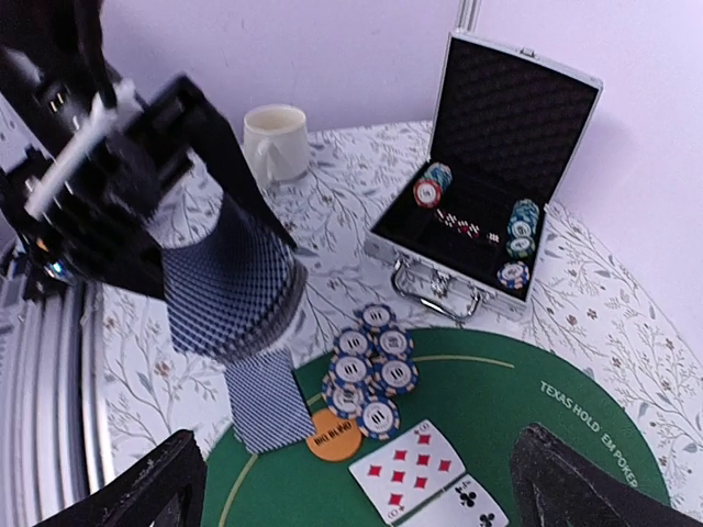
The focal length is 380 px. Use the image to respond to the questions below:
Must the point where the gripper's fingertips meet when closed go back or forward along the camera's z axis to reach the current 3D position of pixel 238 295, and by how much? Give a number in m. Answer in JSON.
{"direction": "forward", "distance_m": 0.054}

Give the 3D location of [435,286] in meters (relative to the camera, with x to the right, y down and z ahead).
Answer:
(0.092, 0.027, 0.411)

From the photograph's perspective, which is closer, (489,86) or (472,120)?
(489,86)

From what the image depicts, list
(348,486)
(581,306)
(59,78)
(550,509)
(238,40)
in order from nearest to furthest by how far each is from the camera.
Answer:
(550,509) < (59,78) < (348,486) < (581,306) < (238,40)

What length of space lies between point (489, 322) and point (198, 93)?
0.365 metres

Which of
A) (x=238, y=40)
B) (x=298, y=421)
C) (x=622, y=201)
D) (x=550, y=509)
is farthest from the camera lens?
(x=238, y=40)

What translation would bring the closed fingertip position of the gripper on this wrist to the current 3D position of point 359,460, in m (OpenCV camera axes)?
(0.004, 0.115, 0.191)

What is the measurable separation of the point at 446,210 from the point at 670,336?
15.28 inches

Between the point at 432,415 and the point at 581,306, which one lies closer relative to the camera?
the point at 432,415

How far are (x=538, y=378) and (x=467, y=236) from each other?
0.668 feet

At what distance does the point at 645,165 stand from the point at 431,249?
13.82 inches

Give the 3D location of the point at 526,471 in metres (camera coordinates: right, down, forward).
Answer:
(0.048, 0.059, 0.086)

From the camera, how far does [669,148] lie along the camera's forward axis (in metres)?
0.365

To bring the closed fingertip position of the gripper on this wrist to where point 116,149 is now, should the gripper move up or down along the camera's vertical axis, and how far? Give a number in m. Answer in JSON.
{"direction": "up", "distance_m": 0.080}

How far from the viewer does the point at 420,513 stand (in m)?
0.256

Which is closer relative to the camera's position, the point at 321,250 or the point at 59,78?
the point at 59,78

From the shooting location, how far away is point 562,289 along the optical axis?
44.1 cm

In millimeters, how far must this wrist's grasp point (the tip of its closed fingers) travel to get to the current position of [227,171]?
128

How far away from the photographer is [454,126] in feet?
1.665

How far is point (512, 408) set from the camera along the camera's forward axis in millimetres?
325

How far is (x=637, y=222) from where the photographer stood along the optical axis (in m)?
0.445

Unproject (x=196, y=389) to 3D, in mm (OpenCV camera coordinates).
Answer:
(-148, 120, 318)

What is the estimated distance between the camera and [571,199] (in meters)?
0.557

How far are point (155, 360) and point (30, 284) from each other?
0.750ft

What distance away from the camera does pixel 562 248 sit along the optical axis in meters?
0.496

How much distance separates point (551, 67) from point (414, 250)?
0.284 meters

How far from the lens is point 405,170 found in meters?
0.590
